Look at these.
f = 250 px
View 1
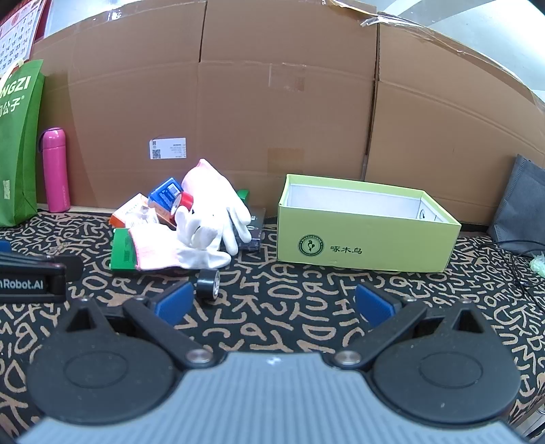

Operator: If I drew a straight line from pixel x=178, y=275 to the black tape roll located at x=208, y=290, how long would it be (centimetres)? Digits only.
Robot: 7.5
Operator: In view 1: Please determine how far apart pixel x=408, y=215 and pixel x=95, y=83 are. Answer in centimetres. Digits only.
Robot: 73.8
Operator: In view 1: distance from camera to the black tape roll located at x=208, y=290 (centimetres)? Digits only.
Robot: 26.3
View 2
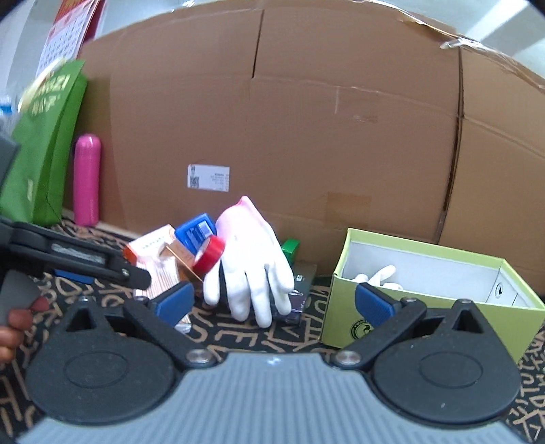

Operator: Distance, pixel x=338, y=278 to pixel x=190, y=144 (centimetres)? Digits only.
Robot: 33.3
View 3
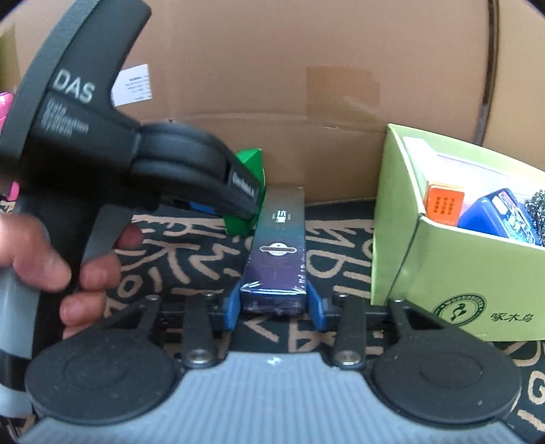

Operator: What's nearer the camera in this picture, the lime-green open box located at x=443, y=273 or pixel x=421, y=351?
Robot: pixel x=421, y=351
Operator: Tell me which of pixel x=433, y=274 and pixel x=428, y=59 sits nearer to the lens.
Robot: pixel x=433, y=274
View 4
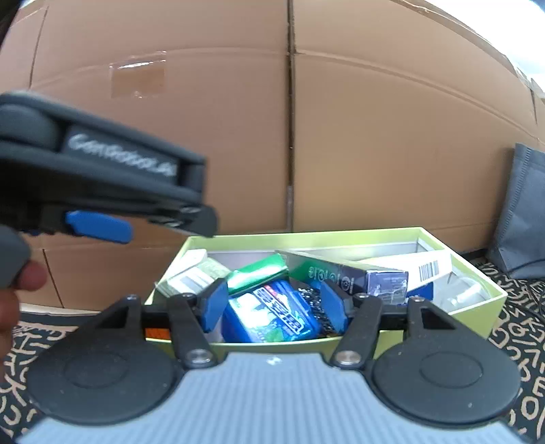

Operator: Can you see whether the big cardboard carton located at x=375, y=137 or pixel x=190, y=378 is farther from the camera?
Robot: big cardboard carton located at x=375, y=137
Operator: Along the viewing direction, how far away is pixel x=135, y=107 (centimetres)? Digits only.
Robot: 22.2
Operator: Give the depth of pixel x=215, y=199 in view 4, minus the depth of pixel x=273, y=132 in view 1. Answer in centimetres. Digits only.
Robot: -18.0
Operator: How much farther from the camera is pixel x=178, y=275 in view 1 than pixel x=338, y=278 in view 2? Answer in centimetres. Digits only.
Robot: 9.0
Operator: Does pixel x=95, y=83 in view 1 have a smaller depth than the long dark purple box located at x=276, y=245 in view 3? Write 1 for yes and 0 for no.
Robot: 0
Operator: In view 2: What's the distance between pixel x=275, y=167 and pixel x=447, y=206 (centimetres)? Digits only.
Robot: 28.9
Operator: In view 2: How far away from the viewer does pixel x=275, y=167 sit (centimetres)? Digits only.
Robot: 38.5
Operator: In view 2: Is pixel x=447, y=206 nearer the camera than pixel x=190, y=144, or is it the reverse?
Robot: pixel x=447, y=206
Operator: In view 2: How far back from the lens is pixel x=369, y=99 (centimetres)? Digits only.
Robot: 32.4
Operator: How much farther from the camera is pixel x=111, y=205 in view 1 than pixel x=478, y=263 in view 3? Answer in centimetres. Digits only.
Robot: 40.7
